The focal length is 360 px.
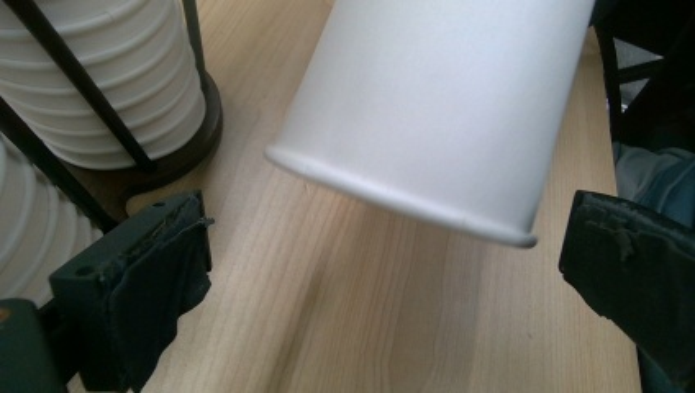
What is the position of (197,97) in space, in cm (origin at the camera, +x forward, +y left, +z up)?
(20.2, 8.6, 5.7)

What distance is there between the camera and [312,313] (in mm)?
183

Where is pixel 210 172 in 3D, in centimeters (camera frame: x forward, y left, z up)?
(21.1, 8.1, 1.4)

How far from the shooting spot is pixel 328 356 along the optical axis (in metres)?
0.17

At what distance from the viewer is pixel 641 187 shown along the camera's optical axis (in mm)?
273

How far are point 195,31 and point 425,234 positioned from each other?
0.17 metres

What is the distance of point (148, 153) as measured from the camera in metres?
0.19

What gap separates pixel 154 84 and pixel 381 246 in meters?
0.14

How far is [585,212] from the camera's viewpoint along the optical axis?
0.07 m

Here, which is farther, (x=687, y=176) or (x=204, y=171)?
(x=687, y=176)

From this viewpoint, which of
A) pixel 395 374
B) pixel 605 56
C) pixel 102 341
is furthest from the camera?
pixel 605 56

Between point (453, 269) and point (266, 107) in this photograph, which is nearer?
point (453, 269)

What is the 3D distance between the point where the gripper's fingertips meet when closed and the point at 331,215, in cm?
10.2

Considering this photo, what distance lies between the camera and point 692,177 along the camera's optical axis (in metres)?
0.26

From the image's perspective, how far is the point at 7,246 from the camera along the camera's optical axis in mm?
110

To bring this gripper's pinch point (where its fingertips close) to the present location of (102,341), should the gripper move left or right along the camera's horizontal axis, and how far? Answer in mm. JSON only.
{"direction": "left", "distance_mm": 50}

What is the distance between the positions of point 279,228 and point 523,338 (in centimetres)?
14.8

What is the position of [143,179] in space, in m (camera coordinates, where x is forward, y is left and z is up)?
(0.192, 0.111, 0.009)

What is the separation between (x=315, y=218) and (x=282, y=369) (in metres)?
0.08

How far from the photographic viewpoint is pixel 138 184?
19.0 cm

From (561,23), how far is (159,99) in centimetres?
16.6

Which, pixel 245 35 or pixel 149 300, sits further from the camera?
pixel 245 35

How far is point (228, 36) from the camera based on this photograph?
0.872 ft

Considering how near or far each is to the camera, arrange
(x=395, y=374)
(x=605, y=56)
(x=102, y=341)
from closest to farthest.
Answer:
(x=102, y=341) < (x=395, y=374) < (x=605, y=56)

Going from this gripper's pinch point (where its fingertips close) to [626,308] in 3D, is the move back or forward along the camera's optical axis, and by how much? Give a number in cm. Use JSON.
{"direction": "back", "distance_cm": 4.6}

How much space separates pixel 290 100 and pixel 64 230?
15.3 cm

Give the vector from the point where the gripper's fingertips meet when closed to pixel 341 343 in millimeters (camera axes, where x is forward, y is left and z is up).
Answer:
(67, 13, -72)
